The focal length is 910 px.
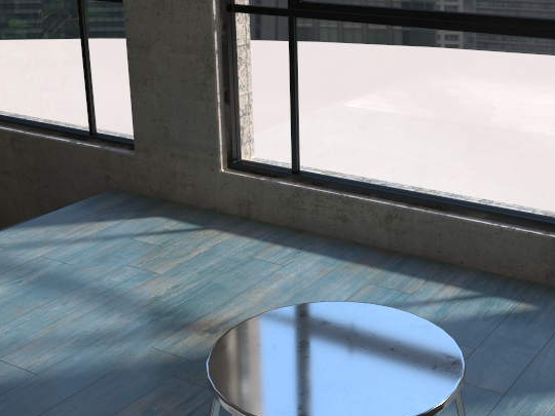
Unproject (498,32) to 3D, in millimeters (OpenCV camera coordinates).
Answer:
(707, -561, 2855)

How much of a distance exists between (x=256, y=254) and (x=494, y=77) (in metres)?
1.04

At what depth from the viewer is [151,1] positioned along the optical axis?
359 centimetres

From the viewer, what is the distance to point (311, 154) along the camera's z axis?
3.44m

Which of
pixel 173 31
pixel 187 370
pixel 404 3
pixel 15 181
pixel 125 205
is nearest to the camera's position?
pixel 187 370

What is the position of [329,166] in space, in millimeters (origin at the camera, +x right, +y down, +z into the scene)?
(195, -155, 3413)

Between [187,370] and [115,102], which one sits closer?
[187,370]

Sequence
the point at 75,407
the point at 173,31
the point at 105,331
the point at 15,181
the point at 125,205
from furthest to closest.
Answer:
1. the point at 15,181
2. the point at 125,205
3. the point at 173,31
4. the point at 105,331
5. the point at 75,407

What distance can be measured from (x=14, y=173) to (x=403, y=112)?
2.10m

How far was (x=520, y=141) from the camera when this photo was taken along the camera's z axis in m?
2.93

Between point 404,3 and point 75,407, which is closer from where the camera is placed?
point 75,407

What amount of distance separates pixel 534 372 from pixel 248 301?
931 mm

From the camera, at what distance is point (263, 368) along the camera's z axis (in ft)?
5.16

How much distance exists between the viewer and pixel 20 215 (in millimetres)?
4474

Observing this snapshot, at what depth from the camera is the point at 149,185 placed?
12.8 feet

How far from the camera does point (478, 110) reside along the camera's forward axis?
2.99 metres

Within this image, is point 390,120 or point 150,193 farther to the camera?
point 150,193

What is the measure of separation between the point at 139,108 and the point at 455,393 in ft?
8.43

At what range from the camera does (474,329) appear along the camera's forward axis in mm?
2684

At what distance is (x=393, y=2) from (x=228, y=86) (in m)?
0.79

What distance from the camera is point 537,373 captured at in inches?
95.9

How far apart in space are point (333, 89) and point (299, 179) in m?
0.39

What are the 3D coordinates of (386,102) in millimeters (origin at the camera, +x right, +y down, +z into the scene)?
(386, -373, 3184)
